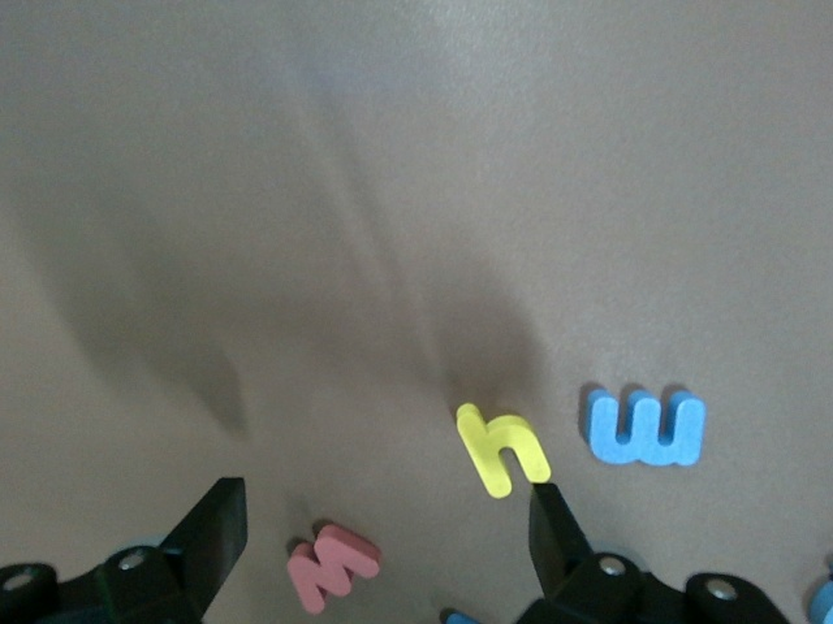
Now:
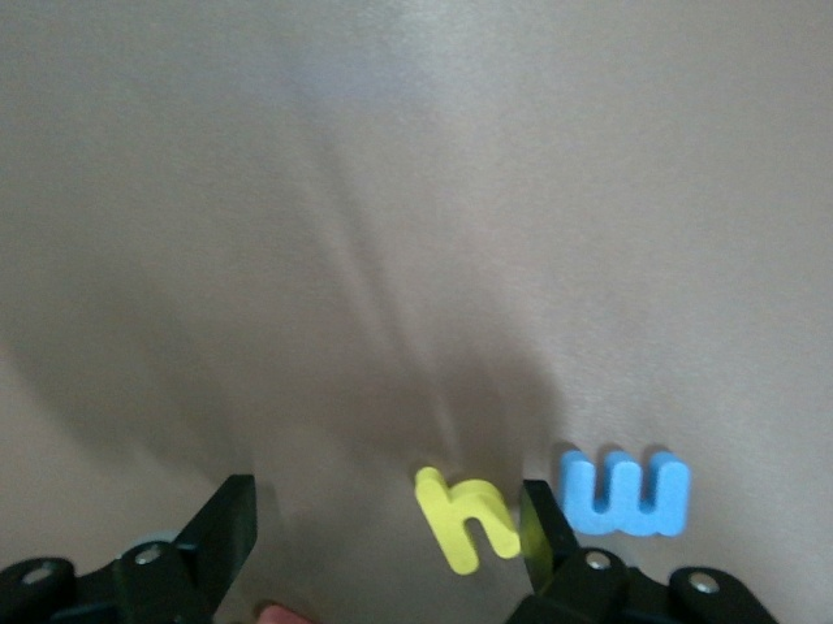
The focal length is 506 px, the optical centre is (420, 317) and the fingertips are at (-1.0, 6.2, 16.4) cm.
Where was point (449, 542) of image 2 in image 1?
[486, 469]
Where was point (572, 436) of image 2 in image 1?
[597, 376]
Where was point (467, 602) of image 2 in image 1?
[501, 521]
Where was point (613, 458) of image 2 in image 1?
[635, 396]
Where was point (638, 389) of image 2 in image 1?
[660, 334]
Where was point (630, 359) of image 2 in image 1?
[653, 306]
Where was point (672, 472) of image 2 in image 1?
[689, 409]
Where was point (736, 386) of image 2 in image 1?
[751, 331]
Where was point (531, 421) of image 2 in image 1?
[560, 364]
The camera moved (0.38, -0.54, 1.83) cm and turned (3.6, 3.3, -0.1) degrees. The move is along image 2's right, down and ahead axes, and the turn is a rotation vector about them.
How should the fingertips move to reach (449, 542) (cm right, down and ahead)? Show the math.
In image 1: (486, 469)
Lens distortion: small
Corrected for the turn = (486, 469) rotated by (-3.6, -3.3, 0.1) degrees = (457, 503)
Parallax in y = 503 - 542 = -39 px
Pixels from centre = 503 - 317 = 186 px
Depth = (focal length * move down - pixels from centre * move ahead) / parallax = (506 * (-0.54) - 186 * 1.83) / (-39) = (-273.24 - 340.38) / (-39) = -613.62 / (-39) = 15.7 cm
Right of the camera = (x - centre x) * depth / focal length = (449 - 420) * 15.7 / 506 = 0.9 cm
Down from the camera = (y - centre y) * depth / focal length = (542 - 317) * 15.7 / 506 = 7.0 cm
From the fingertips = (right, down, depth) - fingertips = (0.9, 7.0, 15.7) - (-1.0, 6.2, 16.4) = (1.9, 0.8, -0.7) cm
If I closed now, would that point be between the fingertips? yes
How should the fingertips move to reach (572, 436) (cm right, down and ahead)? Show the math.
In image 1: (597, 376)
Lens distortion: small
Corrected for the turn = (597, 376) rotated by (-3.6, -3.3, 0.1) degrees = (566, 407)
Parallax in y = 407 - 436 = -29 px
Pixels from centre = 407 - 317 = 90 px
Depth = (focal length * move down - pixels from centre * move ahead) / parallax = (506 * (-0.54) - 90 * 1.83) / (-29) = (-273.24 - 164.7) / (-29) = -437.94 / (-29) = 15.1 cm
Right of the camera = (x - centre x) * depth / focal length = (572 - 420) * 15.1 / 506 = 4.5 cm
Down from the camera = (y - centre y) * depth / focal length = (436 - 317) * 15.1 / 506 = 3.6 cm
From the fingertips = (right, down, depth) - fingertips = (4.5, 3.6, 15.1) - (-1.0, 6.2, 16.4) = (5.5, -2.6, -1.3) cm
If I closed now, would that point be between the fingertips? no
